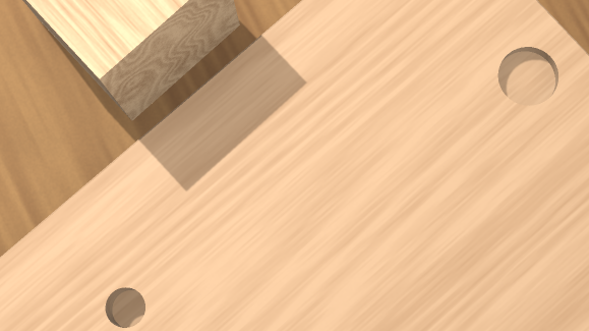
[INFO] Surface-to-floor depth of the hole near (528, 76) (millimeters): 4
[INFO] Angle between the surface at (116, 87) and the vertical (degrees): 0
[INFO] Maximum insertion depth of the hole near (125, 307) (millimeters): 8
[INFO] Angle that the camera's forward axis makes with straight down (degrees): 12
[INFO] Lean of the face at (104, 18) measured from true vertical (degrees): 90
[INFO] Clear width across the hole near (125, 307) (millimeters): 10
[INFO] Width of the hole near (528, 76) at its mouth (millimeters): 16
